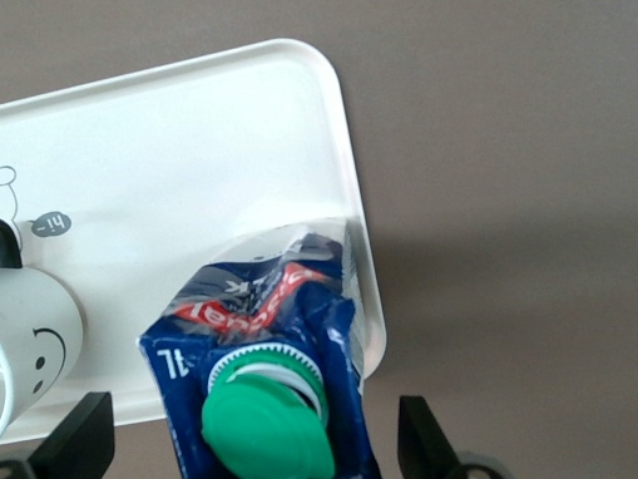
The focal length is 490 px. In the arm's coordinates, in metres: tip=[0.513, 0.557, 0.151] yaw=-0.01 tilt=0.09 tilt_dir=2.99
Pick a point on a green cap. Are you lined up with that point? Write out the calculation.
Green cap: at (266, 424)
Spot straight below the gripper: (260, 408)
Offset right in the picture ≈ 0.008 m
Offset up in the picture ≈ 0.018 m, after correcting for the viewing angle (in raw pixels, the point is below the landing spot)
Picture right, in the arm's axes = (cos(yaw), sin(yaw)) = (cos(-0.01), sin(-0.01)) = (1.000, -0.010)
Picture up, in the arm's axes = (-sin(yaw), cos(yaw)) = (0.010, 1.000)
Move = offset right * picture right + offset up * picture up = 0.008 * (1.000, -0.010) + 0.018 * (0.010, 1.000) = (0.008, 0.018) m
Goal = tip + move = (0.513, 0.557) + (0.008, 0.018) = (0.521, 0.575) m
Length of the move = sqrt(0.008^2 + 0.018^2) = 0.01970 m
Lined up (within 0.02 m)? 0.01970 < 0.02, so yes
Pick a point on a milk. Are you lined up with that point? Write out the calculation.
Milk: at (266, 394)
Spot straight below the gripper: (260, 408)
Offset right in the picture ≈ 0.009 m
Offset up in the picture ≈ 0.026 m
Picture right, in the arm's axes = (cos(yaw), sin(yaw)) = (cos(-0.01), sin(-0.01)) = (1.000, -0.010)
Picture up, in the arm's axes = (-sin(yaw), cos(yaw)) = (0.010, 1.000)
Move = offset right * picture right + offset up * picture up = 0.009 * (1.000, -0.010) + 0.026 * (0.010, 1.000) = (0.009, 0.026) m
Goal = tip + move = (0.513, 0.557) + (0.009, 0.026) = (0.522, 0.583) m
Length of the move = sqrt(0.009^2 + 0.026^2) = 0.028 m
Lined up (within 0.02 m)? 0.028 >= 0.02, so no
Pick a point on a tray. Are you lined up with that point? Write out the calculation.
Tray: at (166, 142)
Spot straight below the gripper: (260, 408)
Offset right in the picture ≈ -0.081 m
Offset up in the picture ≈ 0.101 m
Picture right, in the arm's axes = (cos(yaw), sin(yaw)) = (cos(-0.01), sin(-0.01)) = (1.000, -0.010)
Picture up, in the arm's axes = (-sin(yaw), cos(yaw)) = (0.010, 1.000)
Move = offset right * picture right + offset up * picture up = -0.081 * (1.000, -0.010) + 0.101 * (0.010, 1.000) = (-0.080, 0.102) m
Goal = tip + move = (0.513, 0.557) + (-0.080, 0.102) = (0.433, 0.659) m
Length of the move = sqrt((-0.080)^2 + 0.102^2) = 0.130 m
Lined up (within 0.02 m)? 0.130 >= 0.02, so no
